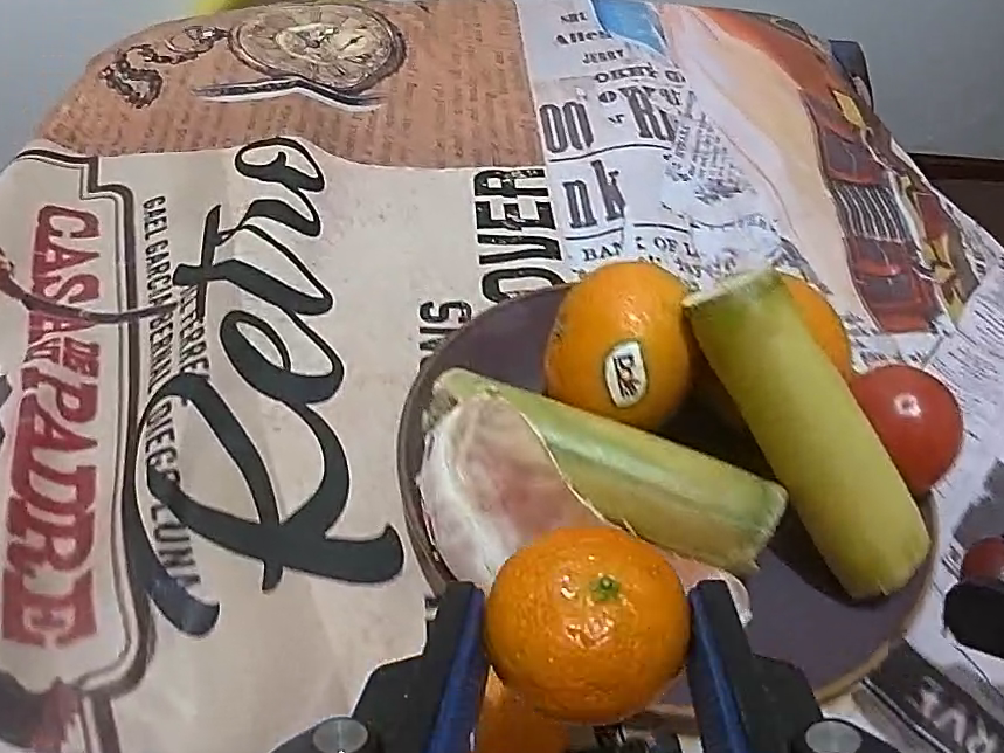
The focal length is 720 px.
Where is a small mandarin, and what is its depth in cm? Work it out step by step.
Position in the image: (587, 622)
Opposite edges: (588, 526), (588, 725)
Size in the image = 725 - 526 = 199 px
Real size ~ 3.1 cm
Depth = focal length * real size / size in the image = 720 * 3.1 / 199 = 11.2 cm
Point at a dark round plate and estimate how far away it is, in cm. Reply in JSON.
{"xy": [836, 626], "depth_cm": 21.5}
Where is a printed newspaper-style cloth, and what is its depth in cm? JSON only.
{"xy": [181, 392], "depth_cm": 24.2}
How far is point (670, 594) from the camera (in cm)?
10.8
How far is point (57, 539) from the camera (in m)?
0.20
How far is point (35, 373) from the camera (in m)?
0.23
